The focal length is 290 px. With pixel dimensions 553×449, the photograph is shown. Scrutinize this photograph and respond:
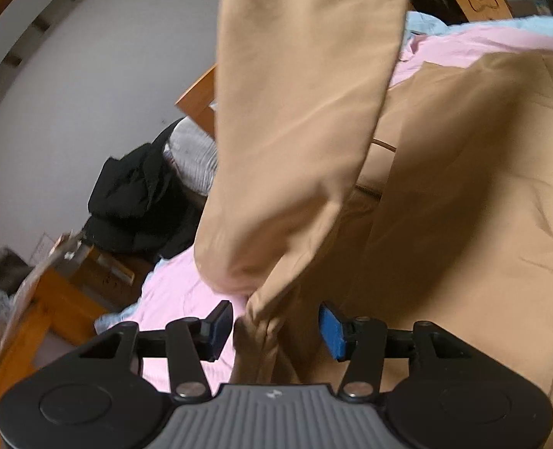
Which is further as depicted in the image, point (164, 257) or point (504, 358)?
point (164, 257)

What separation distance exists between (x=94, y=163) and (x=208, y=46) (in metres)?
1.13

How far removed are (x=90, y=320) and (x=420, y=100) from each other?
0.72m

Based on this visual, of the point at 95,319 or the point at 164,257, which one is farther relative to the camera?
the point at 164,257

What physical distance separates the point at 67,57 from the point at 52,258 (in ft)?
5.98

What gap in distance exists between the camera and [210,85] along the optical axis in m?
0.50

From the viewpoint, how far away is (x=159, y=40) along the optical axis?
1.58 meters

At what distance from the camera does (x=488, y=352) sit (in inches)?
4.21

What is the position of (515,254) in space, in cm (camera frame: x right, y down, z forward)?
(14.3, 1.6, 12.7)

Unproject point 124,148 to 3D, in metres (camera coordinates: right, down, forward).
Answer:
(-1.029, -0.529, 1.718)

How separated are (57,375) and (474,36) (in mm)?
598

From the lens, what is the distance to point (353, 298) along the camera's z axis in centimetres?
20.4

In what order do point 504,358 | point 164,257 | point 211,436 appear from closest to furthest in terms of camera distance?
point 211,436, point 504,358, point 164,257

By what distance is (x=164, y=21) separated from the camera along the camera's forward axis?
1537mm

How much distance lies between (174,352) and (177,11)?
224.9 centimetres

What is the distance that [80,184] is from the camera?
5.438 ft

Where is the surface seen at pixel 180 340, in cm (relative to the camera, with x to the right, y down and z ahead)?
(-3.0, 3.7, 8.2)

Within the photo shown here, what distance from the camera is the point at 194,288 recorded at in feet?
1.28

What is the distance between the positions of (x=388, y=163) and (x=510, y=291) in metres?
0.20

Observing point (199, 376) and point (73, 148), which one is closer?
point (199, 376)

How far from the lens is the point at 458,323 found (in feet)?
0.43

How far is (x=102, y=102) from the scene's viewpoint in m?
1.57

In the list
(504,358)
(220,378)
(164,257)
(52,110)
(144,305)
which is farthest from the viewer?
(52,110)
